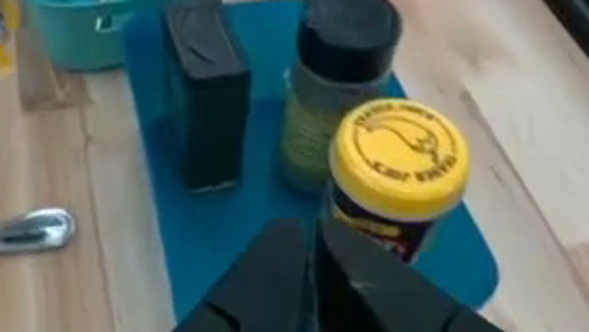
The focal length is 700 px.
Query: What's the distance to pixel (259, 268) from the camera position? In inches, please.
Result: Depth: 3.3 in.
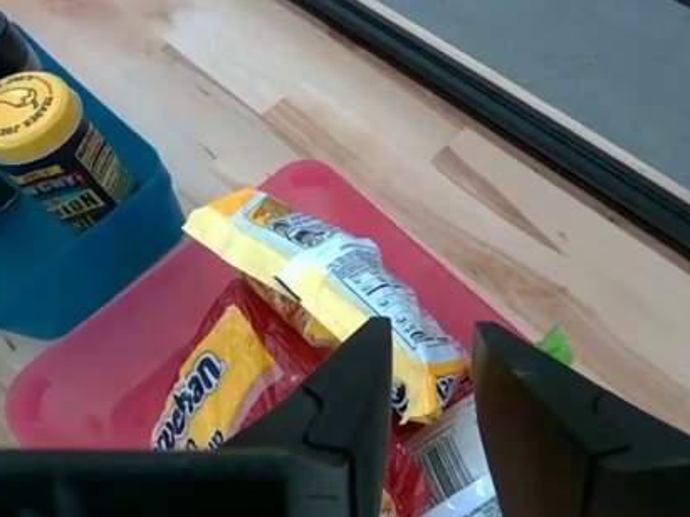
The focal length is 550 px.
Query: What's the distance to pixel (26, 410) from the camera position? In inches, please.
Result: Depth: 10.0 in.
